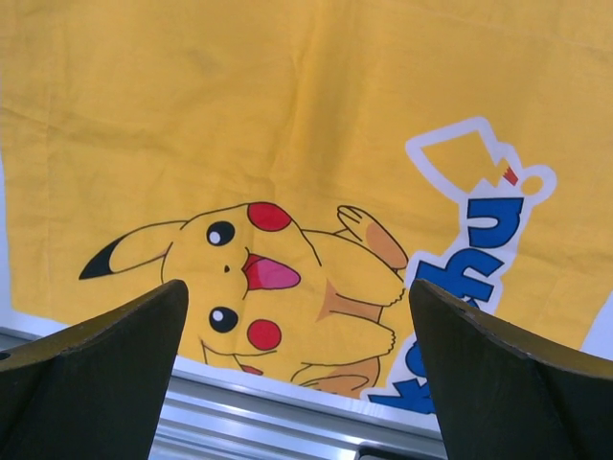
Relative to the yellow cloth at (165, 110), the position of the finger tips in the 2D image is lower.
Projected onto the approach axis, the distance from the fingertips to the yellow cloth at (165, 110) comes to 19.7 cm.
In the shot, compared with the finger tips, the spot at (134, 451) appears lower.
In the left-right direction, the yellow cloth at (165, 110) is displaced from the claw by 11.3 cm left.
